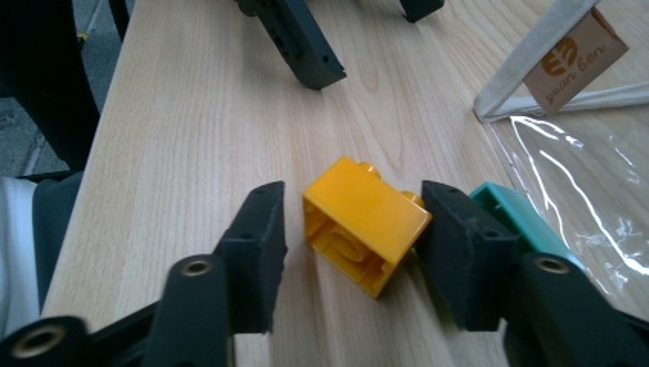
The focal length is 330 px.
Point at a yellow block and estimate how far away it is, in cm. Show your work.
Pixel: (366, 224)
Opposite edges: (308, 186), (406, 254)
Size in the image = √((406 − 308)² + (254 − 186)²) = 119 px
Actual size ≈ 2.9 cm
Depth = focal length × actual size / size in the image = 330 × 2.9 / 119 = 8.0 cm
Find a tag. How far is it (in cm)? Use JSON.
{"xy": [577, 51], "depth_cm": 10.7}
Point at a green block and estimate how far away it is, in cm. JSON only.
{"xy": [508, 213], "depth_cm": 9.4}
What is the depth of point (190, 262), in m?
0.07
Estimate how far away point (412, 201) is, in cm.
8.8
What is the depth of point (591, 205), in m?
0.13
